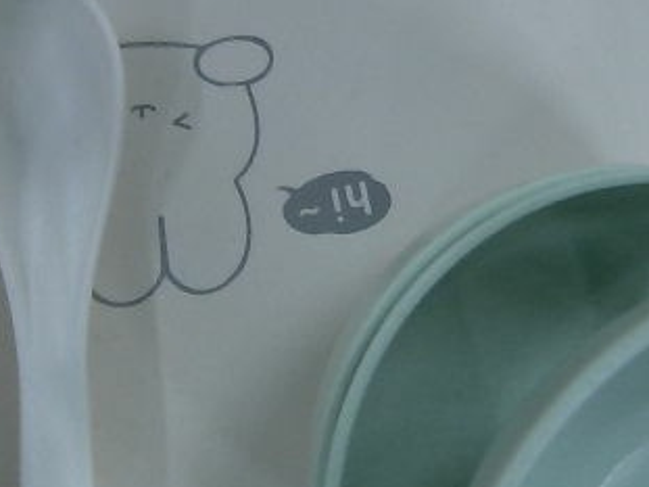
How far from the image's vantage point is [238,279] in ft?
0.810

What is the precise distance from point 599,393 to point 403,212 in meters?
0.080

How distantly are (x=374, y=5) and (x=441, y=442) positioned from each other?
0.109 metres

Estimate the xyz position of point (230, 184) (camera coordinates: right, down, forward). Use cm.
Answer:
(-2.3, -1.5, 24.3)

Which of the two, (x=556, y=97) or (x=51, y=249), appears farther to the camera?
(x=556, y=97)

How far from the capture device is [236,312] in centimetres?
24.8

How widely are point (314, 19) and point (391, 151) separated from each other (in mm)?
39

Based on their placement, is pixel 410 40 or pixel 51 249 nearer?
pixel 51 249

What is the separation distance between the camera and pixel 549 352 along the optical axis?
0.244 m

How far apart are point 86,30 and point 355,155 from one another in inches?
2.97

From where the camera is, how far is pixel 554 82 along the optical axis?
0.260 m

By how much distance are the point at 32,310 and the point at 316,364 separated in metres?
0.073

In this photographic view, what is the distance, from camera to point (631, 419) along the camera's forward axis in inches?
7.92

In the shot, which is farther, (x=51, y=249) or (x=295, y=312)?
(x=295, y=312)

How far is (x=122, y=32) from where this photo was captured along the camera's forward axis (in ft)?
0.756

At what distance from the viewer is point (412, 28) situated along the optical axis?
0.813 feet

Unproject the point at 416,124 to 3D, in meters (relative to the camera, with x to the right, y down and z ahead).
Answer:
(0.024, -0.031, 0.252)

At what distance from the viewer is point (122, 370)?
243 mm

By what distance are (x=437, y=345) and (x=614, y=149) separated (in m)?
0.082

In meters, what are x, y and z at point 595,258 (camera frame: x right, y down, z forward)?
(0.069, 0.004, 0.245)

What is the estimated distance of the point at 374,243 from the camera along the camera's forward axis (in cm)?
25.4
